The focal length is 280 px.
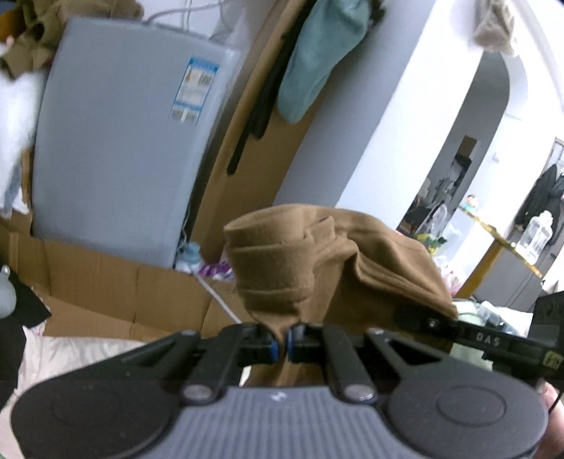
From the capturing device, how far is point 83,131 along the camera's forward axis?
0.483 metres

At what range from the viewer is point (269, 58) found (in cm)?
69.8

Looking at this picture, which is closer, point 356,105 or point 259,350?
point 259,350

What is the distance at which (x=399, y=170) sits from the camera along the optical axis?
25.74 inches

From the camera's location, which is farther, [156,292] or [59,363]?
[156,292]

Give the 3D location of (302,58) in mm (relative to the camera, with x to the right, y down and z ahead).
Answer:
(58, -477, 653)

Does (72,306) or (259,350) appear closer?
(259,350)

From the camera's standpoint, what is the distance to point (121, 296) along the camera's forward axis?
65.8cm

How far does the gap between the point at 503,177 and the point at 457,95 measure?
1.577m

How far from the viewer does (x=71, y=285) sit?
2.025 feet

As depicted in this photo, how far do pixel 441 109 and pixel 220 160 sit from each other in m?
0.677

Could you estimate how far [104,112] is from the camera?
1.569ft

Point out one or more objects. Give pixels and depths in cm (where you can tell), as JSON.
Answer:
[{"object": "teal cloth", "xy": [318, 49], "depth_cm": 63.1}, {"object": "grey appliance", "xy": [126, 145], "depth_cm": 52.9}, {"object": "pale bed sheet", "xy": [70, 356], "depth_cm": 47.0}, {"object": "brown garment", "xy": [318, 260]}]

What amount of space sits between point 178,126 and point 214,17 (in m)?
0.629

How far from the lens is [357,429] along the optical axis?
0.139ft

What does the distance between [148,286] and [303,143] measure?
65.8 cm

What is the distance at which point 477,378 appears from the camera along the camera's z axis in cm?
5.1

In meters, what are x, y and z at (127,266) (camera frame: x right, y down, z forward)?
(-0.404, 0.094, 0.630)
